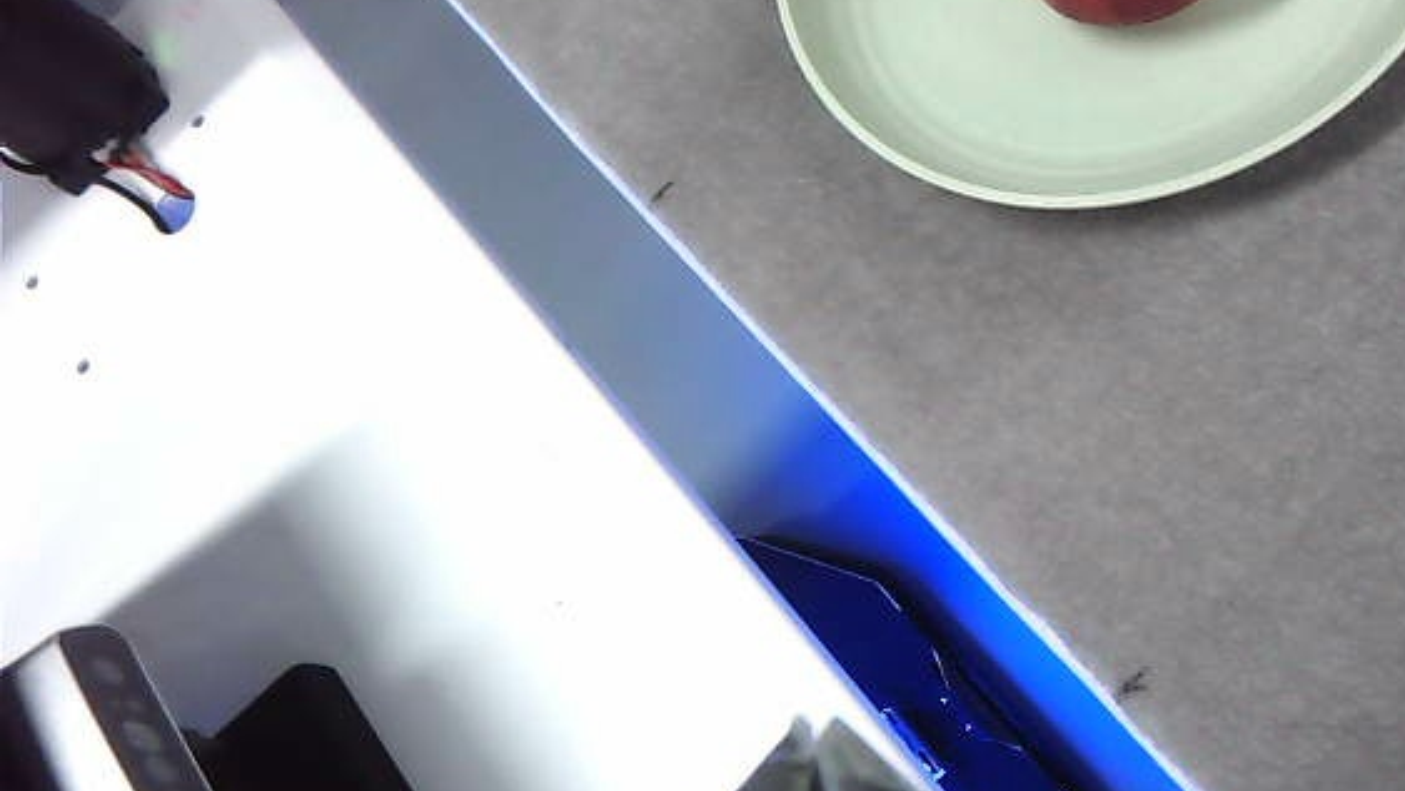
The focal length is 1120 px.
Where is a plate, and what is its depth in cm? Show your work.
Position in the image: (1006, 103)
Edge pixels: (807, 76), (1378, 76)
Size in the image = 1378 - 807 = 571 px
Physical size ≈ 16.0 cm
Distance = focal length * physical size / size in the image = 1120 * 16.0 / 571 = 31.4 cm
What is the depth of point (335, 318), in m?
0.40
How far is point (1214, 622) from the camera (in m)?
0.30
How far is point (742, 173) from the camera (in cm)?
37.0
